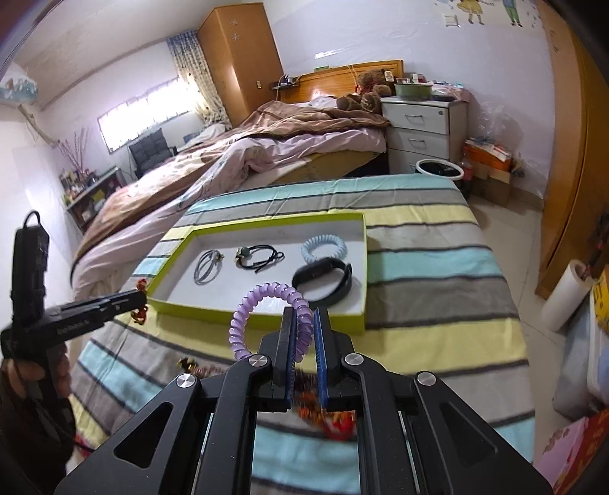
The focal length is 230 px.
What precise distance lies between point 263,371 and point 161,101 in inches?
130.00

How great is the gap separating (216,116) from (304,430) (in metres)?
3.110

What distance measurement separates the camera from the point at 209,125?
7.944 ft

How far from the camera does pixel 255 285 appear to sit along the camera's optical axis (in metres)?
0.279

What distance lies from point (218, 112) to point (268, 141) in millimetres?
2103

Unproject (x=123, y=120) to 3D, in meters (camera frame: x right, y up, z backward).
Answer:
(-2.197, 1.653, -1.871)

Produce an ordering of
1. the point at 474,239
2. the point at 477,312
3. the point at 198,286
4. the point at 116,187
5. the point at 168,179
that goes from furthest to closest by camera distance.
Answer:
the point at 116,187
the point at 168,179
the point at 198,286
the point at 474,239
the point at 477,312

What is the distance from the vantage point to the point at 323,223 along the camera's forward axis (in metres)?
0.308

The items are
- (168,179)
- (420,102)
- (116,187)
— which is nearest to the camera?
(420,102)

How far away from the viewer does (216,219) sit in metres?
0.446

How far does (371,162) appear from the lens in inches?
49.93

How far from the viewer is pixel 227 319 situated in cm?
23.0

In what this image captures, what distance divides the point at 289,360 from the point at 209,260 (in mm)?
301

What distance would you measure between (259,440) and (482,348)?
0.204 metres

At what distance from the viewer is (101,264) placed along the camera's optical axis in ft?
1.897

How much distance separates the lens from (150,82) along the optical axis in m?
1.831

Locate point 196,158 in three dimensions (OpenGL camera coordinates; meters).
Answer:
(-0.675, 0.613, -1.288)

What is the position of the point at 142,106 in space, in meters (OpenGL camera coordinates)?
(-1.982, 1.852, -1.938)

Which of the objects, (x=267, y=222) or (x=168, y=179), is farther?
(x=168, y=179)

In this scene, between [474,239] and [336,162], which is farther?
[336,162]

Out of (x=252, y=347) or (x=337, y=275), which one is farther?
(x=337, y=275)

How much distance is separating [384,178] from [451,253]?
0.216 m

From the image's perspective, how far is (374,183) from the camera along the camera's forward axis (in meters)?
0.400
